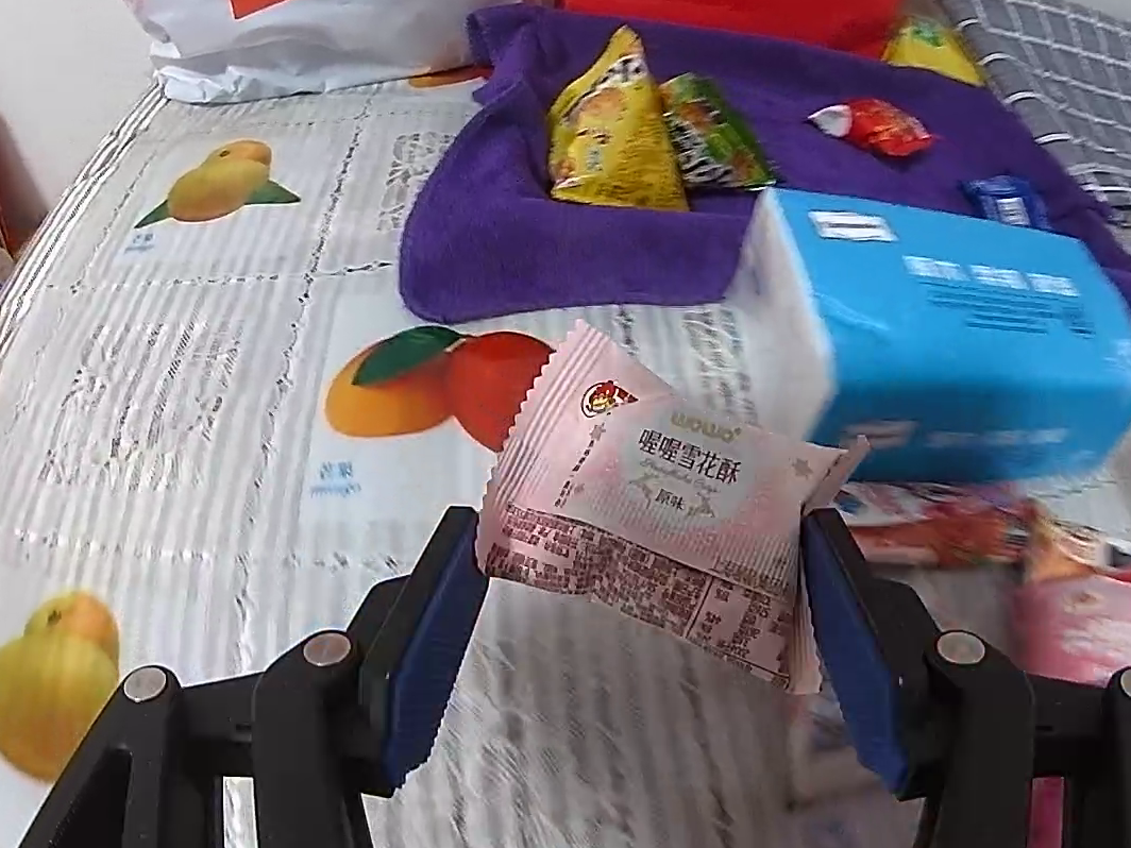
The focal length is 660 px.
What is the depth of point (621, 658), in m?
0.163
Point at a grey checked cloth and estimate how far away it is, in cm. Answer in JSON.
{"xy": [1092, 84], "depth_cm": 44.4}
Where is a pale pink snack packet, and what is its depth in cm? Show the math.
Pixel: (655, 506)
Edges: (508, 438), (797, 548)
Span in the image = √((797 - 508)² + (548 - 438)²) = 309 px
True span ≈ 5.6 cm
Depth = focal length · true span / span in the image = 660 · 5.6 / 309 = 12.0 cm
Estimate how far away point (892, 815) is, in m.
0.135
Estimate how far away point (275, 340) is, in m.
0.212
